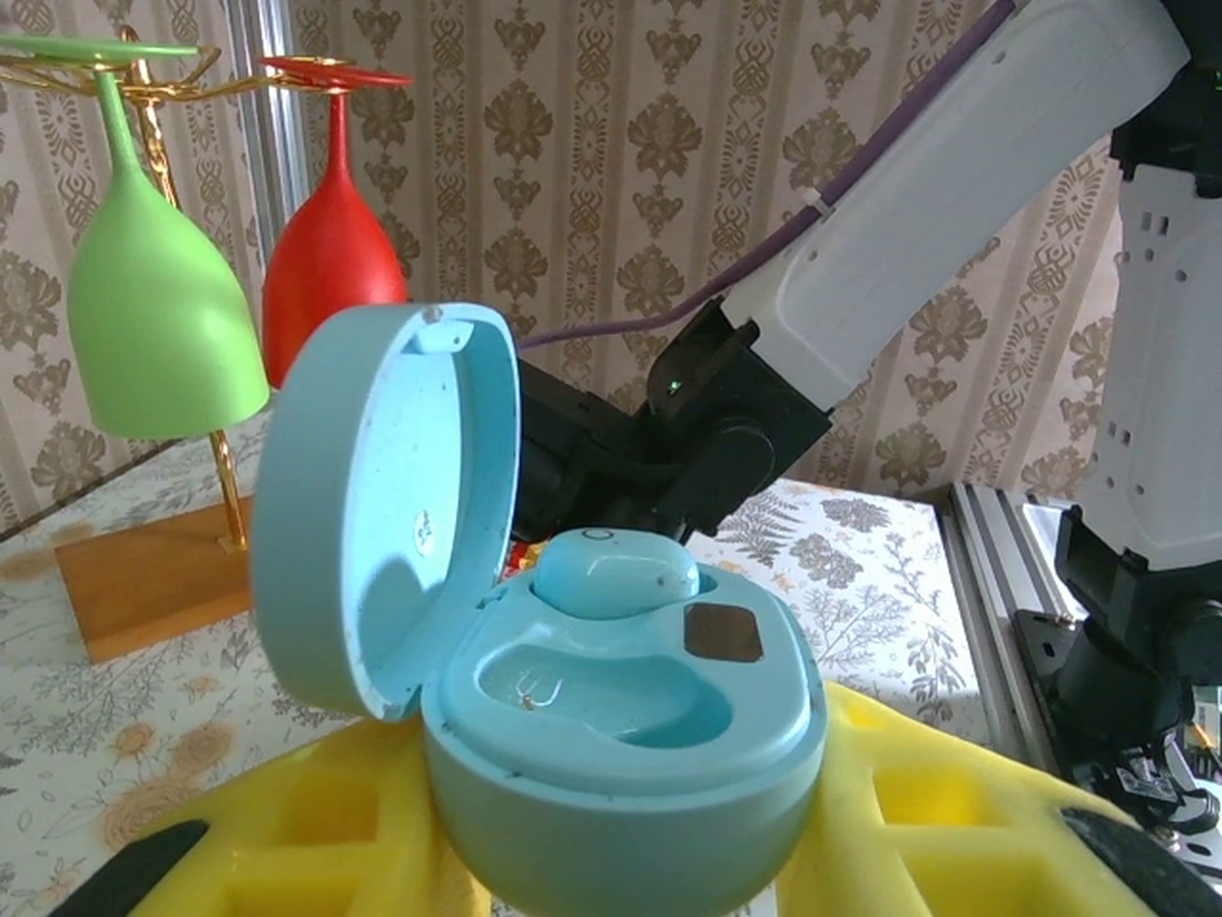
Question: If you removed whichever of the lid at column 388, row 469 or the earbud at column 596, row 574 is further right in the image, which would remain?
Answer: the lid

Question: Putting the earbud at column 596, row 574 into the spot the lid currently occupies means moving it which way in the image, left or right?
Answer: left

